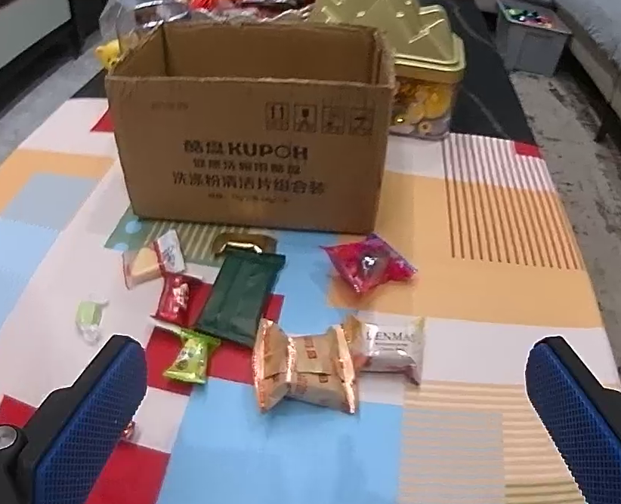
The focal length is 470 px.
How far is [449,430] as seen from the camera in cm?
30.1

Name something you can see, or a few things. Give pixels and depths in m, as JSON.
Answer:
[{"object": "lime candy", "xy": [190, 356], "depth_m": 0.325}, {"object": "white pack", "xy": [394, 346], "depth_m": 0.319}, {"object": "dark green bar", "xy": [242, 291], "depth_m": 0.372}, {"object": "pink packet", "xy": [369, 262], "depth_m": 0.366}, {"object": "gold tin", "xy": [417, 58], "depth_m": 0.474}, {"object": "open cardboard box", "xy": [255, 149], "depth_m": 0.362}]

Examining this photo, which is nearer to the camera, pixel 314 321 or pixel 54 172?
pixel 314 321

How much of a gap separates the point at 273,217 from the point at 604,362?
12.54 inches

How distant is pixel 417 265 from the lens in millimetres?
407

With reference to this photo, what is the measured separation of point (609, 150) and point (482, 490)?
136.5cm

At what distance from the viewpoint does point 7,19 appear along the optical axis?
120.5cm

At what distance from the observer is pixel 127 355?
0.345 feet

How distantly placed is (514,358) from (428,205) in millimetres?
187

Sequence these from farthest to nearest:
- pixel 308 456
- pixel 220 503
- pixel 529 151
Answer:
pixel 529 151 → pixel 308 456 → pixel 220 503

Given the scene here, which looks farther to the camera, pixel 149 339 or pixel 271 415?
pixel 149 339

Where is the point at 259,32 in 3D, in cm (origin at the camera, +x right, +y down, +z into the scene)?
(-5.3, -21.8, 42.8)

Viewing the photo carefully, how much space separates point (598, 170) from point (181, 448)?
1.33 m

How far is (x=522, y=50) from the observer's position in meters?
1.54

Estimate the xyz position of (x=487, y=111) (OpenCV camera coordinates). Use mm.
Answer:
(251, -196, 605)

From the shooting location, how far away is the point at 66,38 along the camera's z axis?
62.25 inches

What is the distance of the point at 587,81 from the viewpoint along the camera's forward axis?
157.9 cm

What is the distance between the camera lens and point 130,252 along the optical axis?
1.342ft
